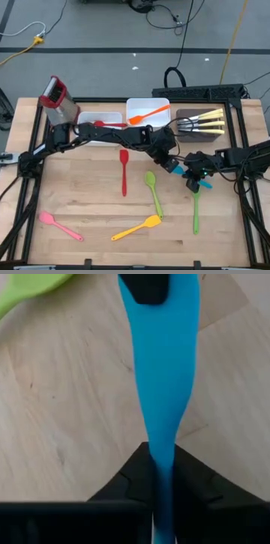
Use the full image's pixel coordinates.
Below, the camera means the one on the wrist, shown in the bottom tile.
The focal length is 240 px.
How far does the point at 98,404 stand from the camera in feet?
0.46

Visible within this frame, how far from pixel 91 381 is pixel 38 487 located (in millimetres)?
69

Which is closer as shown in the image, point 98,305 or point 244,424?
point 244,424

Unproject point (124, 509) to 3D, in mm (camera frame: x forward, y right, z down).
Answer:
(35, -1, 14)

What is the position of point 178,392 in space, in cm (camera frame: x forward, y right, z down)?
(8.7, 1.5, -0.6)

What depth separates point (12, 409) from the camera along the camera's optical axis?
15.9 centimetres

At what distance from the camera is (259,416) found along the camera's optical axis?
4.51 inches

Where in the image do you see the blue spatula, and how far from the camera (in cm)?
(163, 372), 8.6 cm

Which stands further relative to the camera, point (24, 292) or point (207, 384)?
point (24, 292)

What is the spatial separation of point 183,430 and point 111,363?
0.06 metres

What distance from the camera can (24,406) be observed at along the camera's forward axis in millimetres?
156

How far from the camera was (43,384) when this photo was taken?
0.16 meters

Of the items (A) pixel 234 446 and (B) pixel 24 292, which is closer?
(A) pixel 234 446

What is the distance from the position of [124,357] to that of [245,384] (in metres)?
0.07

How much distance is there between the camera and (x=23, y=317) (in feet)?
0.56

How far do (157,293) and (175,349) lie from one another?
1.9cm

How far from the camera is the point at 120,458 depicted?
0.426ft

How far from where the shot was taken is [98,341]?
0.15 metres
